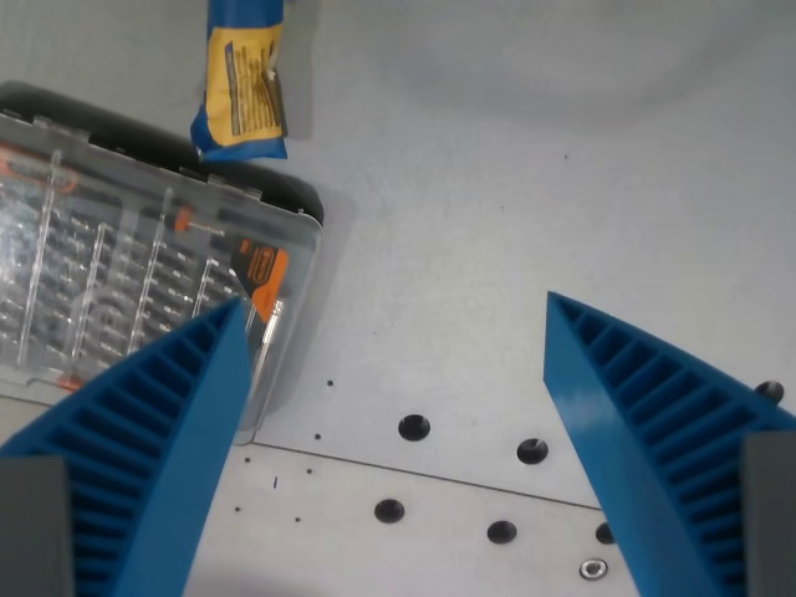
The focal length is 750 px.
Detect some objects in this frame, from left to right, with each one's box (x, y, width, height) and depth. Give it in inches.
clear plastic toolbox: [0, 86, 322, 357], 14.1 in
blue yellow snack wrapper: [190, 0, 97, 160], 12.7 in

